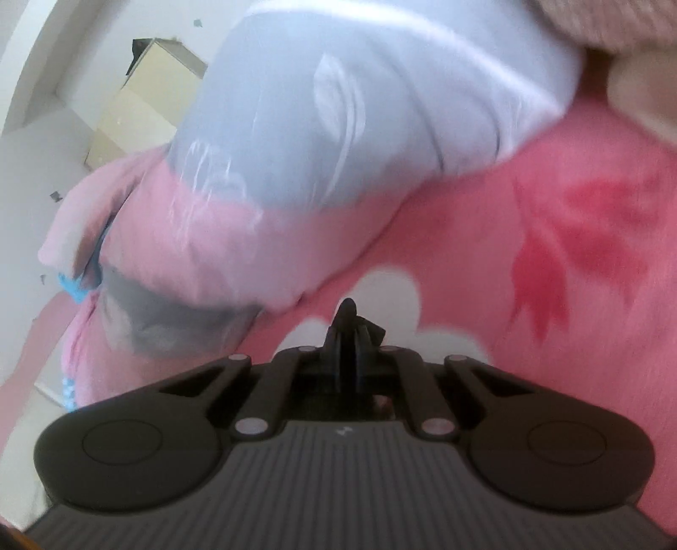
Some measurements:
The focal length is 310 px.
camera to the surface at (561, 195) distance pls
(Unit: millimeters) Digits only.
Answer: 181
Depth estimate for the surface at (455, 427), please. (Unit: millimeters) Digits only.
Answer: 56
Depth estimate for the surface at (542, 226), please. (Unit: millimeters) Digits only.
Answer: 182
